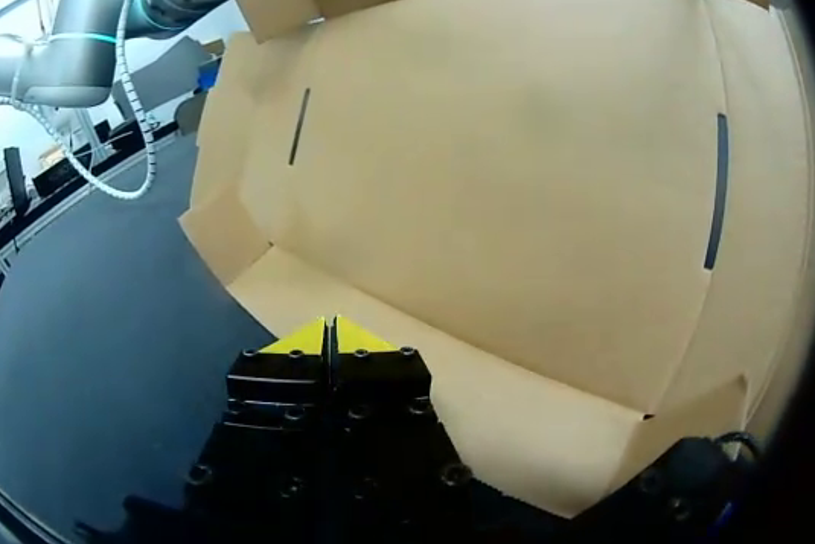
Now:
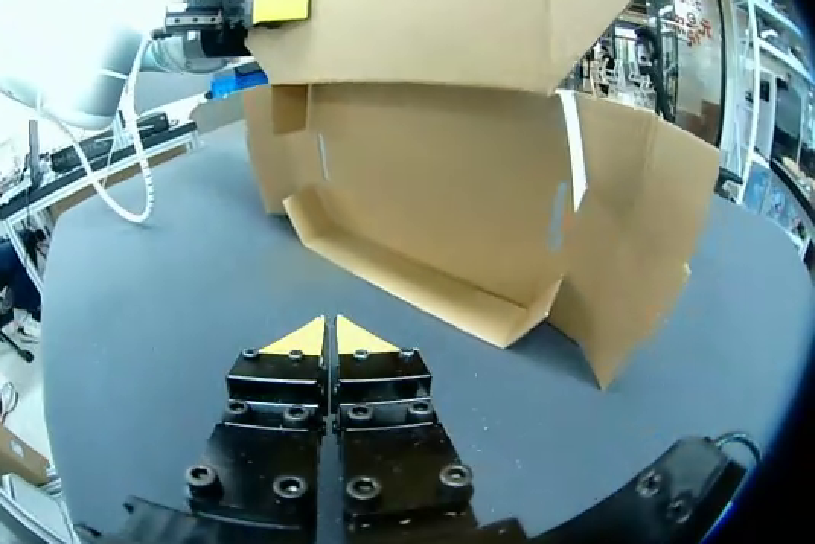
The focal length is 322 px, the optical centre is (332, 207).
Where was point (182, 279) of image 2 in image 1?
[76, 346]
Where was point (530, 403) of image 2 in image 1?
out of view
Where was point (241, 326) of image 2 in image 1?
[116, 444]
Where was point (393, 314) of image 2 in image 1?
hidden
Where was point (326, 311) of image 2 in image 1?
hidden
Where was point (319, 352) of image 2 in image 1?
on the gripper
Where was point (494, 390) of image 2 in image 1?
out of view
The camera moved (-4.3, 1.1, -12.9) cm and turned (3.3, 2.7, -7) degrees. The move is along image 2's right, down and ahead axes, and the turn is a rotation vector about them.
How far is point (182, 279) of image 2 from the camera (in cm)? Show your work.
In image 1: (76, 346)
Lens distortion: too large to triangulate
Estimated depth ≈ 25.4 cm
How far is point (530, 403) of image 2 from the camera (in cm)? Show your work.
In image 1: out of view, so can't triangulate
Estimated depth ≈ 11.7 cm
